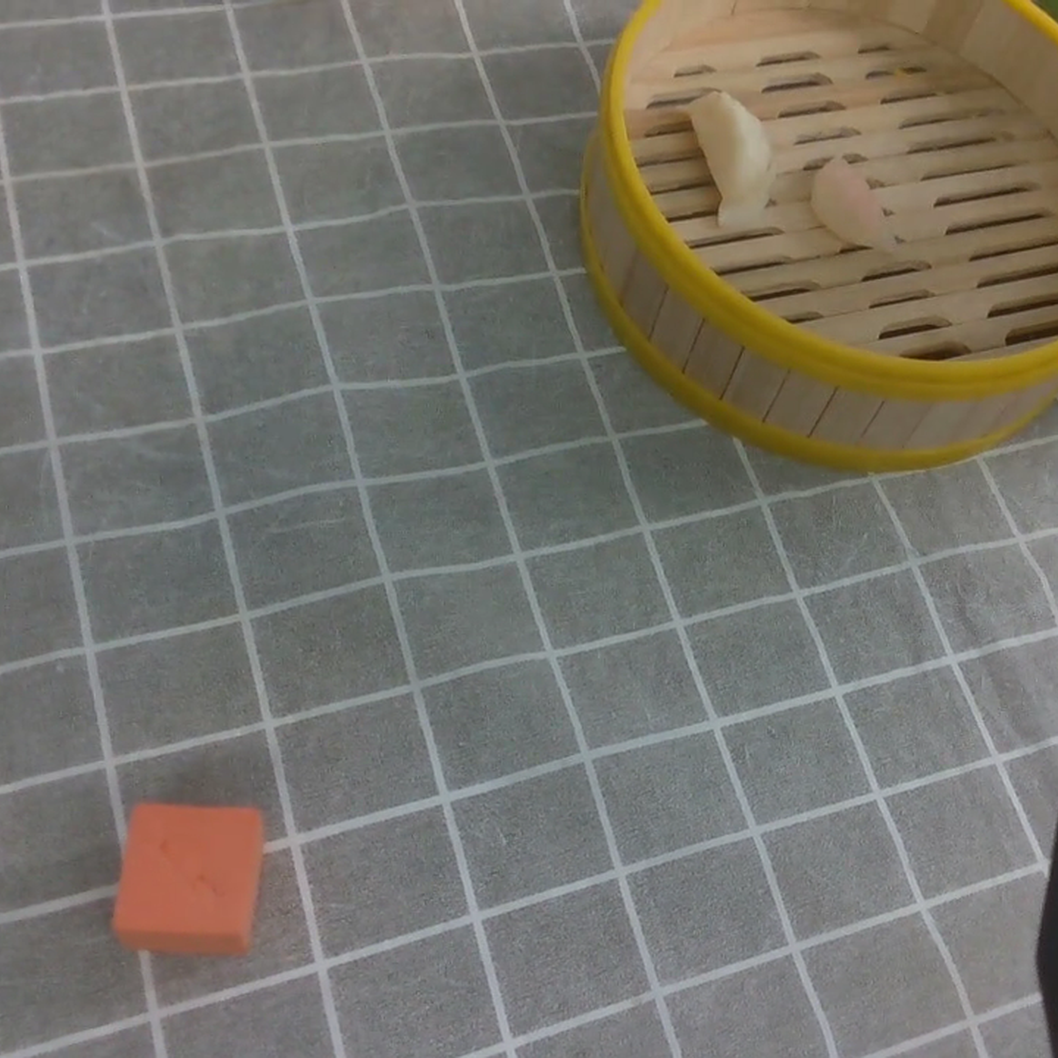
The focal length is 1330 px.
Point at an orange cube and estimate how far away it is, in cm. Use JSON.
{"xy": [193, 847], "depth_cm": 38.6}
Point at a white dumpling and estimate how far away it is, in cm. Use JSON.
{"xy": [735, 144], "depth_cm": 52.7}
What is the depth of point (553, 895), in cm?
43.5
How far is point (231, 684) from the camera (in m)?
0.442
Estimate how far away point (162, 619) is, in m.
0.446
